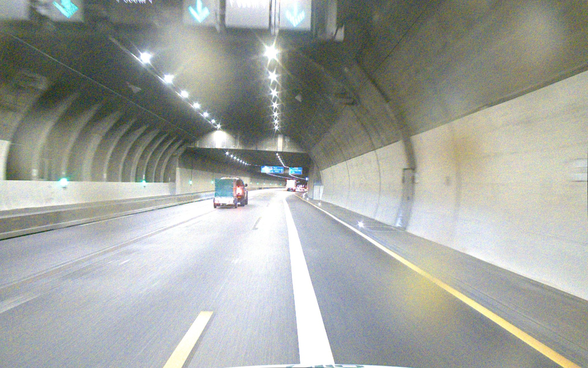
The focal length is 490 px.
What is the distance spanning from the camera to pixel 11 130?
72.4 feet

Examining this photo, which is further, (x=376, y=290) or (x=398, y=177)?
(x=398, y=177)

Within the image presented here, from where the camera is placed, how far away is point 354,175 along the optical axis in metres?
30.3

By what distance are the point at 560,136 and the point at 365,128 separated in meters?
14.5

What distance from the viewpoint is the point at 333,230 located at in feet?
58.3

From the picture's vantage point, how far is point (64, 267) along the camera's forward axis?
896 centimetres

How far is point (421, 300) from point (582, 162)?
3.09 metres

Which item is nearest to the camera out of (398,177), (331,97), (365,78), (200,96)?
(365,78)

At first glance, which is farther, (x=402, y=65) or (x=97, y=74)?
(x=97, y=74)

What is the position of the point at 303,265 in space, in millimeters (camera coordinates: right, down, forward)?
(102, 1586, 9723)

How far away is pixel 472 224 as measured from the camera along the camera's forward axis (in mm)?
11218

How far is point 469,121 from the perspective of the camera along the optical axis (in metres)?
11.1

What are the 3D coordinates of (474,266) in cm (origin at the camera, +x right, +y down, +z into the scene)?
(344, 160, 967)

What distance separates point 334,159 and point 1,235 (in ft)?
89.1

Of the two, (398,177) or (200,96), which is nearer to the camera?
(398,177)

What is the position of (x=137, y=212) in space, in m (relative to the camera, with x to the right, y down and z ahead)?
(-7.82, 1.44, 23.96)

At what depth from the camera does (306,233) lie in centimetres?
1661

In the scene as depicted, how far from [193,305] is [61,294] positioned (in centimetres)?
194

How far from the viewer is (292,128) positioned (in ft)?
153

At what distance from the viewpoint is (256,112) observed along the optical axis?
152 ft

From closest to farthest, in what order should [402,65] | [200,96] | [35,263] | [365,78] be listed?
1. [35,263]
2. [402,65]
3. [365,78]
4. [200,96]

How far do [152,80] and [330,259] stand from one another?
73.0 feet

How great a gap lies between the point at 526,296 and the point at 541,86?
3.22 meters
